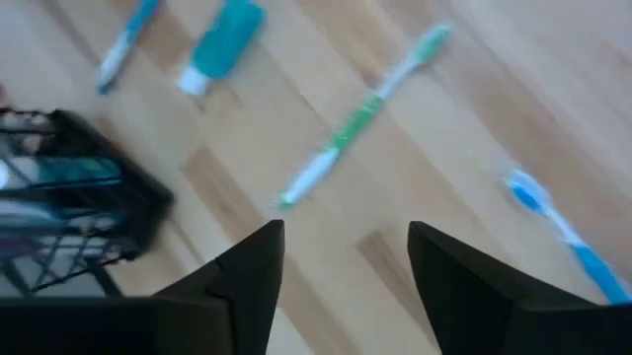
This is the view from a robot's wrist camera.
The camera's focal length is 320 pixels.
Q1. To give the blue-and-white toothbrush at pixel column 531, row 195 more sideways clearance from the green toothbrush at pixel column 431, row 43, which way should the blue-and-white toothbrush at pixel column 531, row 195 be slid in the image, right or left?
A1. Right.

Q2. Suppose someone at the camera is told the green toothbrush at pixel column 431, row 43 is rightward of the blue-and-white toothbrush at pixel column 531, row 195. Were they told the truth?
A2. No.

